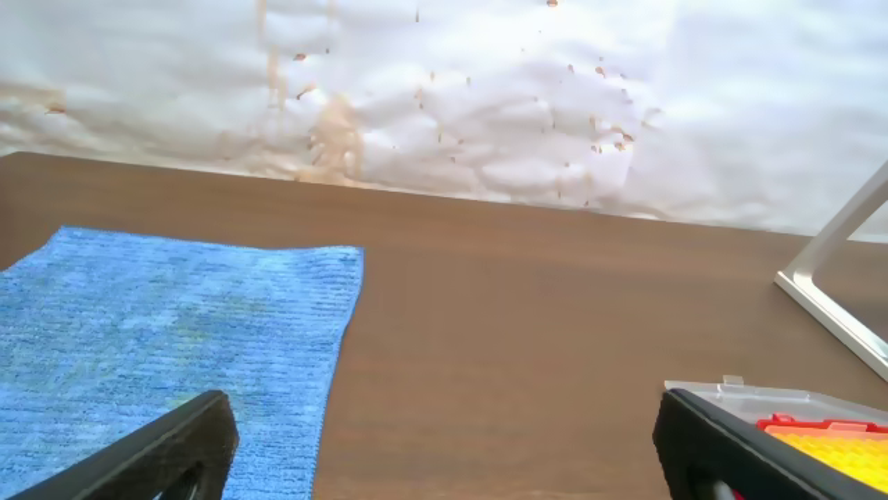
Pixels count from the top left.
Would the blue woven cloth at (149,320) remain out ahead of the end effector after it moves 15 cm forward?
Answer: Yep.
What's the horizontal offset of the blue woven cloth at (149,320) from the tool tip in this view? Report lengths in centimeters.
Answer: 23.7 left
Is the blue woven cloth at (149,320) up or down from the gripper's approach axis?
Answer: down
